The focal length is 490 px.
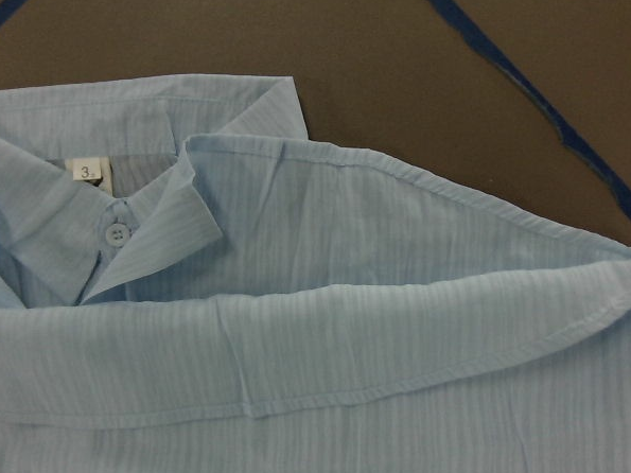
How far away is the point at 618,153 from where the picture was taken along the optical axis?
242 mm

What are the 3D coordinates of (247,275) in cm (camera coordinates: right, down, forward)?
(-3.5, 2.0, 25.4)

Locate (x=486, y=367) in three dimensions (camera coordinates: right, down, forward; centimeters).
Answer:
(8.2, 6.3, 23.5)

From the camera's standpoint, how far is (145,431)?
25.4 centimetres

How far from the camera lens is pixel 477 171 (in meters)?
0.247

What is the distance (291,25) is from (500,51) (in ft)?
0.351

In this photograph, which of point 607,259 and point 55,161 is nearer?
point 607,259

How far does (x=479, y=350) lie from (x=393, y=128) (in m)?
0.117

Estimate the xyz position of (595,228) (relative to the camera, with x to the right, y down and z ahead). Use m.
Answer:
(0.138, -0.004, 0.243)

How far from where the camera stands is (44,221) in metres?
0.263

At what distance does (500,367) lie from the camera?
23.4 cm

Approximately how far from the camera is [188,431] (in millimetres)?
253

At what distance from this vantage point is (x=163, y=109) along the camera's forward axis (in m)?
0.258

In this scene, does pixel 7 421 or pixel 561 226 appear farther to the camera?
pixel 7 421

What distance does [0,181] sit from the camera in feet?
0.872

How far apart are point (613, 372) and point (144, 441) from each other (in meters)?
0.236

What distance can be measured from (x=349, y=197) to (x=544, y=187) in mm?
97

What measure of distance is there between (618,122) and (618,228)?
0.171 feet

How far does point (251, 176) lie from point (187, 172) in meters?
0.034

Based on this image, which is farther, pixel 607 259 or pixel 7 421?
pixel 7 421

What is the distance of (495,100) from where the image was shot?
0.811 ft
